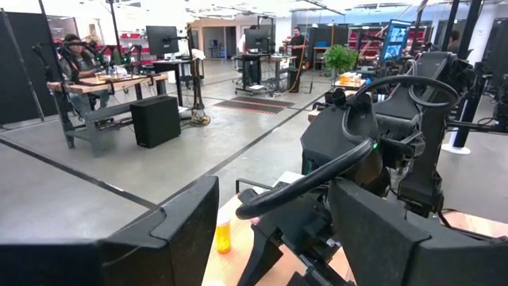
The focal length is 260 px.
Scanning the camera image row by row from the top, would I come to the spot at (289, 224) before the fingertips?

no

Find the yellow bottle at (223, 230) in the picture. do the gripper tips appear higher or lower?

higher

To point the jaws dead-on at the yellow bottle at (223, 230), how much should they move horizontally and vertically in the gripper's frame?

left 5.9 centimeters, down 19.5 centimeters

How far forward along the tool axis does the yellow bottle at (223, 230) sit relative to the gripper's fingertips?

around 22.0 centimeters

